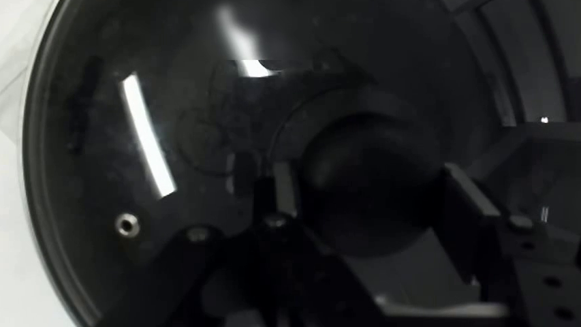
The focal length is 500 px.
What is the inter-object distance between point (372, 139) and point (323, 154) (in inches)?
0.63

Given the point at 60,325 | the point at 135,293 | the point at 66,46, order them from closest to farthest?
the point at 135,293, the point at 66,46, the point at 60,325

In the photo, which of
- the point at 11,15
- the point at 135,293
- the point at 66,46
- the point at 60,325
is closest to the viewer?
the point at 135,293

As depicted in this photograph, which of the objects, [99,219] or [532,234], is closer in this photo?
[532,234]

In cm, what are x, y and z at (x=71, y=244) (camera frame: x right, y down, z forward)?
(-9.2, 3.4, 20.9)

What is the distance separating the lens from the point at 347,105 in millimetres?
168

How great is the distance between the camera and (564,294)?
0.097 meters

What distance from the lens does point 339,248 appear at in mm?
161

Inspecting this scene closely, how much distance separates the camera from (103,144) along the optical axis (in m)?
0.214

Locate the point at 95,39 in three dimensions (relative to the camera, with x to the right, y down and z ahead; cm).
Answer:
(-8.0, -5.1, 20.2)

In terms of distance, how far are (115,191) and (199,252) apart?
0.391 ft

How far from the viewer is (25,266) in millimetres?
314

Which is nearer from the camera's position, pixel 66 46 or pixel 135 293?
pixel 135 293

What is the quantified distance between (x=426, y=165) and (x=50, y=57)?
149 mm

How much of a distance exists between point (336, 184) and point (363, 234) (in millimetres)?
18

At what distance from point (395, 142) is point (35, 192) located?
5.72 inches

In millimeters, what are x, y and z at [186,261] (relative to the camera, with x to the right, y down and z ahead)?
(-22, 21, 109)

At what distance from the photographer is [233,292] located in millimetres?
117

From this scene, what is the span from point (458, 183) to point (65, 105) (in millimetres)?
156

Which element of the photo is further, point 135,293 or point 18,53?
point 18,53

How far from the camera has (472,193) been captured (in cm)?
14.8

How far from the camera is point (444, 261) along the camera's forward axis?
0.709ft

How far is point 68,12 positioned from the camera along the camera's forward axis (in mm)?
190
